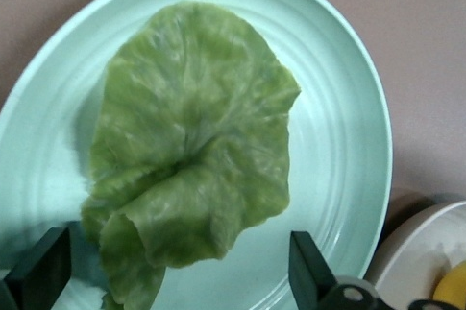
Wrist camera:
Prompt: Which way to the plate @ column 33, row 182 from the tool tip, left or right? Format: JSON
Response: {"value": "left"}

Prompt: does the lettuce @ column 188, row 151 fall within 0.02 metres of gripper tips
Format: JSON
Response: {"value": false}

